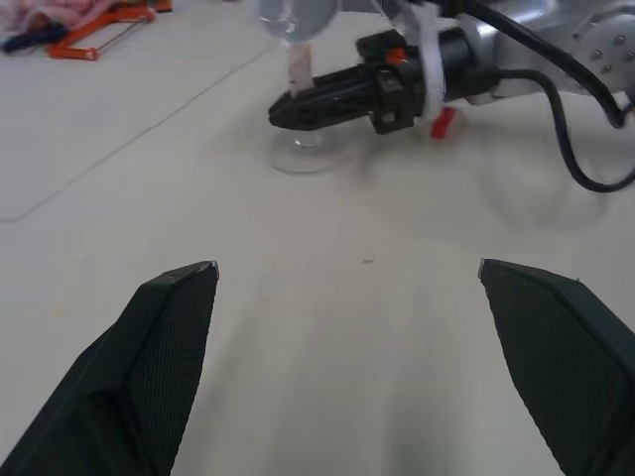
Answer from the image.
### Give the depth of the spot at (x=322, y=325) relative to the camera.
Approximately 18.6 centimetres.

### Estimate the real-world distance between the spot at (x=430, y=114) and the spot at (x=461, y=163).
Approximately 5.0 centimetres.

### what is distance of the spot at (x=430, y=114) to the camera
Approximately 25.0 centimetres.

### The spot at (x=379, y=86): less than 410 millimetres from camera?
Yes.

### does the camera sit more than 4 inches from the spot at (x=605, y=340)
No.

